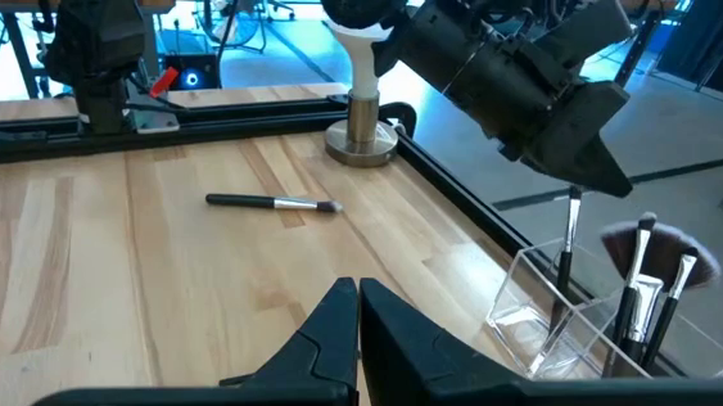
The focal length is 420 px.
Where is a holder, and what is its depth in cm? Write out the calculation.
Pixel: (563, 351)
Edges: (498, 338), (616, 304)
Apparent size = √((616 - 498)² + (338 - 304)²) = 123 px
Real size ≈ 9.1 cm
Depth = focal length · real size / apparent size = 420 · 9.1 / 123 = 31.1 cm
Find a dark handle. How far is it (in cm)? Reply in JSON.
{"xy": [220, 199], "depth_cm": 44.4}
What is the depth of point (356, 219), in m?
0.45
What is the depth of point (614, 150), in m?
2.69
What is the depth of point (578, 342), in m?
0.28
